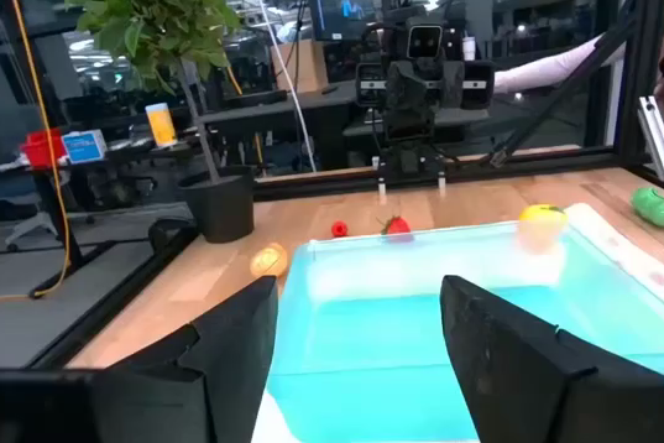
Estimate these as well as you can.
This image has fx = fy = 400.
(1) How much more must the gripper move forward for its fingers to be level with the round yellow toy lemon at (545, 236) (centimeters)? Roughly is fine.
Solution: about 25 centimeters
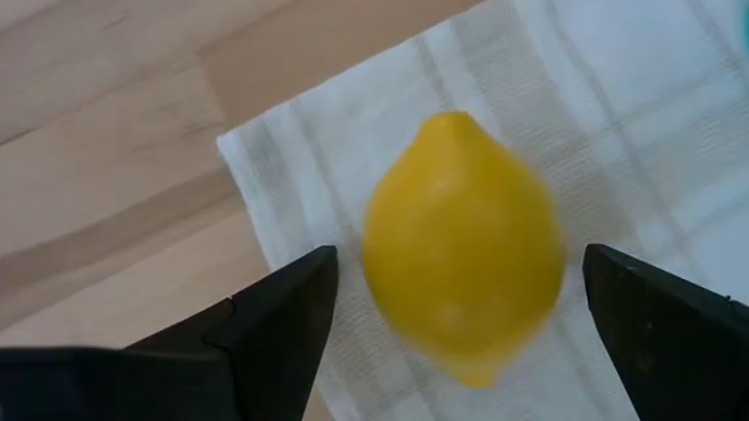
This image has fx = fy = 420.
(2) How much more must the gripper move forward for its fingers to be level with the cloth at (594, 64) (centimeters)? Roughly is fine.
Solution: about 3 centimeters
